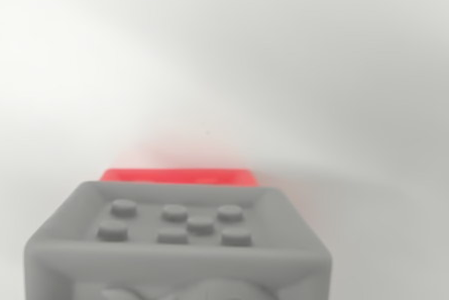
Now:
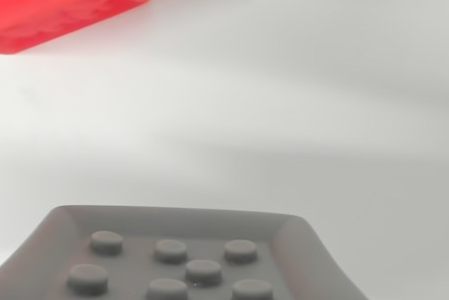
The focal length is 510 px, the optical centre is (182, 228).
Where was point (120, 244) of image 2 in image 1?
moved
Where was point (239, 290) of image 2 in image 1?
moved
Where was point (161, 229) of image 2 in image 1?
moved
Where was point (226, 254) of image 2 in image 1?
moved
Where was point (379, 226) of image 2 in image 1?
out of view
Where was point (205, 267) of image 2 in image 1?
moved
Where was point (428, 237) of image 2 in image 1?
out of view
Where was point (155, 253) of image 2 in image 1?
moved
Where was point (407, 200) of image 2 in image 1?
out of view
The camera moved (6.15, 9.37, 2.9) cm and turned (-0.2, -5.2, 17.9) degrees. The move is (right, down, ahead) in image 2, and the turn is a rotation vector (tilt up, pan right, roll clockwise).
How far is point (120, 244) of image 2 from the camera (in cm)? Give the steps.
Match in image 1: it moved, so can't triangulate
Estimated depth ≈ 9.6 cm
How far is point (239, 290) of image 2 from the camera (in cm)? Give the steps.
Match in image 1: it moved, so can't triangulate
Estimated depth ≈ 7.8 cm
